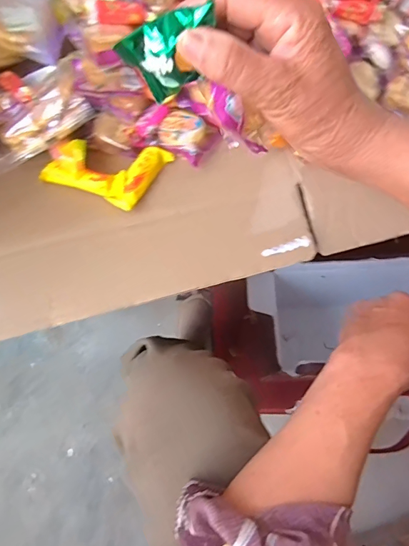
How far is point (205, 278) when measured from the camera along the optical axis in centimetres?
34.8

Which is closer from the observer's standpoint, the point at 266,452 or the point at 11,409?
the point at 266,452

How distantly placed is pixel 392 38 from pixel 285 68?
25.0cm

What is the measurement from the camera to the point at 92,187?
13.90 inches

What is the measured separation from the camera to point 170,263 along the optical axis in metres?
0.346

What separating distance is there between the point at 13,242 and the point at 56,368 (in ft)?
1.596

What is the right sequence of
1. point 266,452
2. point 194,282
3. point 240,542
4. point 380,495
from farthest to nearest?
point 380,495 > point 194,282 > point 266,452 > point 240,542

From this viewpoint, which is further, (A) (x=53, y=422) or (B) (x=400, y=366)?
(A) (x=53, y=422)

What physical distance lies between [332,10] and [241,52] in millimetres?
239

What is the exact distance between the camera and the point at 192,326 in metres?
0.711

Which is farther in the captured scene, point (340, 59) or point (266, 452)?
point (266, 452)

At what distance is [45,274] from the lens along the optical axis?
342 millimetres

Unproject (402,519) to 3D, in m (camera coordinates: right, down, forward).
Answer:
(0.339, 0.421, 0.691)

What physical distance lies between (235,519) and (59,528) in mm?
608

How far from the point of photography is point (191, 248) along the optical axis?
1.145 ft

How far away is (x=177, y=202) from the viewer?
355 mm

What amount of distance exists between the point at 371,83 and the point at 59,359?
2.224ft

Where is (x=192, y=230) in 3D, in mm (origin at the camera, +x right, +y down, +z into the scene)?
(-11, -37, 351)

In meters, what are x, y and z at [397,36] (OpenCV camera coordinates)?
(0.184, -0.227, 0.389)

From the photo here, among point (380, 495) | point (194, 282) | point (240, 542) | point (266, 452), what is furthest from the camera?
point (380, 495)

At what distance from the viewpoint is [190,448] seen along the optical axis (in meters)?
0.281

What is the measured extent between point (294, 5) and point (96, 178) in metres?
0.206

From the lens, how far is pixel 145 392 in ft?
0.955
